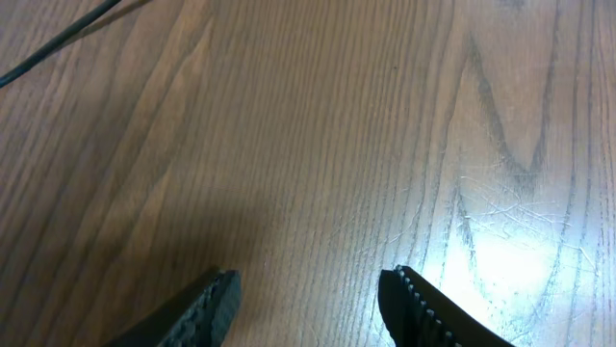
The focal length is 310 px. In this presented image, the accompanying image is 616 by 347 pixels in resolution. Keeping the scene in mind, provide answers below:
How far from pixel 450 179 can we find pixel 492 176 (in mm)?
28

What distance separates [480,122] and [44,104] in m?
0.281

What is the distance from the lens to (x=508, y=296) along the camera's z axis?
0.186m

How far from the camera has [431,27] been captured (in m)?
0.222

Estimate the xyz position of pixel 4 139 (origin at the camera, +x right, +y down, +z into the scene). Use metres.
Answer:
(-0.185, -0.021, 0.187)

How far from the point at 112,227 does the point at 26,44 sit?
0.135 m

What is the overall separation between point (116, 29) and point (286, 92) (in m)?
0.122

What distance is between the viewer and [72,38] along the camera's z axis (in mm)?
204

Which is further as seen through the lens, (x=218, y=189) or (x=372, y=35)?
(x=372, y=35)

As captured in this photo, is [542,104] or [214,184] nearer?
[214,184]

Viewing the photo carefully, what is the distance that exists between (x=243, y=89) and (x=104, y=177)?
100mm

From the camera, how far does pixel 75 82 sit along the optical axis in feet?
0.647

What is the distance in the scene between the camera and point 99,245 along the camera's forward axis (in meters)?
0.178

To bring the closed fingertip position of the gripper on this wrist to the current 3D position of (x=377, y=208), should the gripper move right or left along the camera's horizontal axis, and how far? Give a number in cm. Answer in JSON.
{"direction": "right", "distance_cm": 4.2}

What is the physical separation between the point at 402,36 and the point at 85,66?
0.213 metres

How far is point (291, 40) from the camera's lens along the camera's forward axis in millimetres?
213

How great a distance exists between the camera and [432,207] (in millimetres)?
194

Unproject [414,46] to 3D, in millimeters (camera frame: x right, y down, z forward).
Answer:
(73, -89, 217)

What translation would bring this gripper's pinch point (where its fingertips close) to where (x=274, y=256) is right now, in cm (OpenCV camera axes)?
(-2.0, 1.4, 8.7)

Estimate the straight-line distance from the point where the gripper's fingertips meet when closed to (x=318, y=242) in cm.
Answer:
9.1

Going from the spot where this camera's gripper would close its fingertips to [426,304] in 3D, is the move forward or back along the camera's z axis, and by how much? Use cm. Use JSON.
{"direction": "back", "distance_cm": 2.5}

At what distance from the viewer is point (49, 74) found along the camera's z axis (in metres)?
0.197

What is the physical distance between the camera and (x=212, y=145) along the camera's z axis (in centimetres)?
19.4

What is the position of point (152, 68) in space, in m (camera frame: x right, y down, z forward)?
(-0.103, -0.069, 0.202)
